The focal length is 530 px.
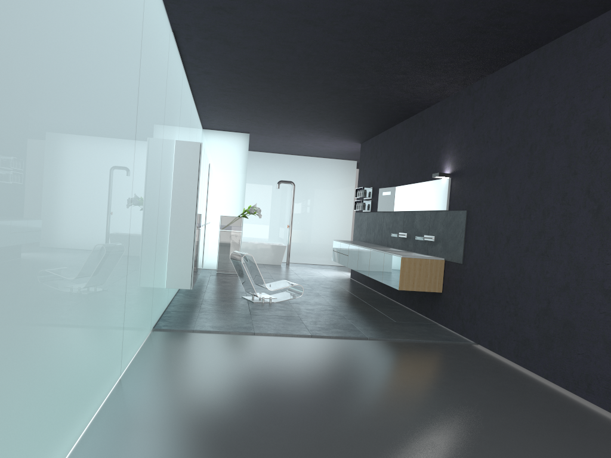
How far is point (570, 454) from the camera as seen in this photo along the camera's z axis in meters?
3.84

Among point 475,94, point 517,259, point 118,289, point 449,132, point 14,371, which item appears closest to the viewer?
point 14,371

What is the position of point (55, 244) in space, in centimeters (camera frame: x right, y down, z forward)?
(-128, 2, 272)

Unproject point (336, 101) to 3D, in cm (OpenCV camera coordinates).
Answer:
(57, -260, 989)

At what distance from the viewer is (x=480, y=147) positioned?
763 centimetres

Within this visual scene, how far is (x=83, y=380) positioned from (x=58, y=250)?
113 cm

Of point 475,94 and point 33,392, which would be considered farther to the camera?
point 475,94

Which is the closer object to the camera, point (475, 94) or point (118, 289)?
point (118, 289)

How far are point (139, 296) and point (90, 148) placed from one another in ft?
8.59

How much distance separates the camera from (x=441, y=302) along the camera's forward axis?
8607 millimetres

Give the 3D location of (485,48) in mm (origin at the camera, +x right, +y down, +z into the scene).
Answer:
(2197, -2344, 6438)

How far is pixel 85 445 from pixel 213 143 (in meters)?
11.6

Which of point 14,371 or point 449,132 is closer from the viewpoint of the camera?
point 14,371

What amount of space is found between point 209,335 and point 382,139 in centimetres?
767

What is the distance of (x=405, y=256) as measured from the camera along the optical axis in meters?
8.48

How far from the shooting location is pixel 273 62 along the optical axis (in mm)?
7694

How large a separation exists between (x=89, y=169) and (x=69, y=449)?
1.73 m

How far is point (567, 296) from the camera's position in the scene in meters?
5.48

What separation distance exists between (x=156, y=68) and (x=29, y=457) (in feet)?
13.7

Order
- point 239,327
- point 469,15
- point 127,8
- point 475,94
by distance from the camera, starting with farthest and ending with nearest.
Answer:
1. point 475,94
2. point 239,327
3. point 469,15
4. point 127,8

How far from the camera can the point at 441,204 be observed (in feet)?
28.9

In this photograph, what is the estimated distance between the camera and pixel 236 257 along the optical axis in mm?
9477

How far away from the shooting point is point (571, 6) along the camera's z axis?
513cm
